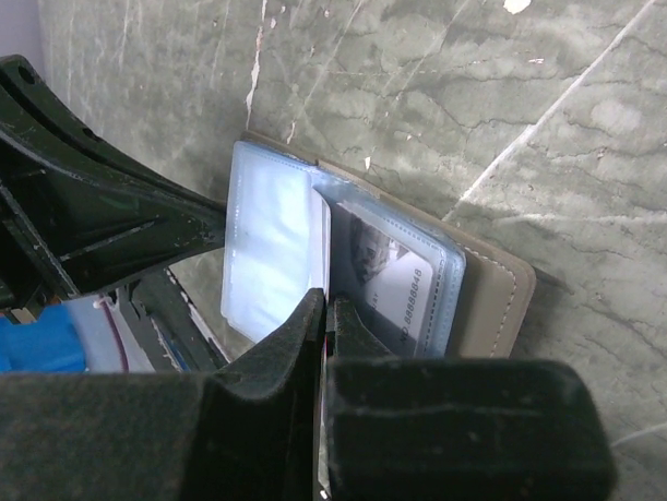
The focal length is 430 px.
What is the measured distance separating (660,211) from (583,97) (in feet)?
0.10

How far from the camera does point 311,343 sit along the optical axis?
0.10 meters

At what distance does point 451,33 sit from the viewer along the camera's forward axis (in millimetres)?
122

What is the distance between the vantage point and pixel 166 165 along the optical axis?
12.00 inches

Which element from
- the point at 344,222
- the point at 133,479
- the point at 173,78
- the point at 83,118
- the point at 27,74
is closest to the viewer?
the point at 133,479

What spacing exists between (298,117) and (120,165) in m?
0.09

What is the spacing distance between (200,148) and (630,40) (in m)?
0.22

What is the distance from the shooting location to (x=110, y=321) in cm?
48.9

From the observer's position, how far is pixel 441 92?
0.421 feet

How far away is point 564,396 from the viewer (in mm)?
32

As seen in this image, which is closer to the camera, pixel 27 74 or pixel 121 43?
pixel 27 74

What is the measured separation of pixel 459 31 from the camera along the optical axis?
12.1 cm

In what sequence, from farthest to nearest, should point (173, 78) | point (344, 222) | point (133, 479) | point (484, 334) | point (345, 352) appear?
point (173, 78) > point (344, 222) > point (484, 334) > point (345, 352) > point (133, 479)

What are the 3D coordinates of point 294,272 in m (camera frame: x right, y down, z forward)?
(-0.017, 0.010, 0.191)

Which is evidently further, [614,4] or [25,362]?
[25,362]

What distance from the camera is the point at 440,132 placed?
0.431 feet

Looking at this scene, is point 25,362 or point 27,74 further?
point 25,362

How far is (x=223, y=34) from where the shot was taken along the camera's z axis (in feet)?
0.71

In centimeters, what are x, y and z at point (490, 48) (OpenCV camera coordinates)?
(4.3, -5.5, 11.4)

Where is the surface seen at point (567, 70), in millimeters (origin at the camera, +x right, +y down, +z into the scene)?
(57, -44, 101)

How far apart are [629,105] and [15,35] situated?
0.69 m

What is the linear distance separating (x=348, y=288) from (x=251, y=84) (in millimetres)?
115
